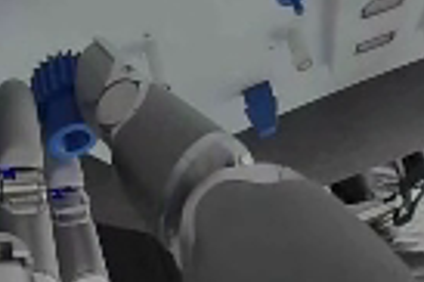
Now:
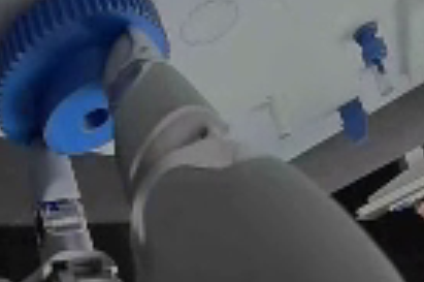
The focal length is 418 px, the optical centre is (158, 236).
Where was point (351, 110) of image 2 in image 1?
[259, 97]
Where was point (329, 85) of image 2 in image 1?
[231, 45]
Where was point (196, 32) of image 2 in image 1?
out of view
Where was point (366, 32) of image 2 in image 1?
out of view
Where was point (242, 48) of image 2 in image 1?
out of view
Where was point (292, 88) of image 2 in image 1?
[180, 31]
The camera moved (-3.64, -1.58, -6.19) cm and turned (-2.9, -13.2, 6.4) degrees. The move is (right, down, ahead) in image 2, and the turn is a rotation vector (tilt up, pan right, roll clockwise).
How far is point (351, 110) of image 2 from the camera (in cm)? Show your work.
Same point in image 1: (259, 97)
Lens distortion: too large to triangulate
Depth by eye ≈ 28.3 cm
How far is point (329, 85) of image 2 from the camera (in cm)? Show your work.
Same point in image 1: (231, 45)
Lens distortion: too large to triangulate
Depth by eye ≈ 24.3 cm
